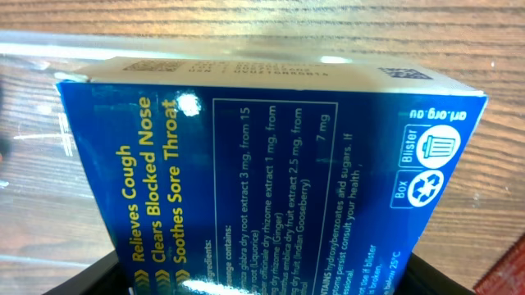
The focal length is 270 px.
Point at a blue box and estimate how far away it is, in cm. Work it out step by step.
Position in the image: (268, 166)
Edges: (87, 176), (449, 177)
Apparent size = √((449 - 87)² + (177 - 176)²) = 362 px
Real size ≈ 7.7 cm
Depth = focal length · real size / apparent size = 270 · 7.7 / 362 = 5.7 cm
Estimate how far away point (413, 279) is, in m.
0.06
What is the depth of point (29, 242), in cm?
24.3
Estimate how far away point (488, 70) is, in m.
0.17
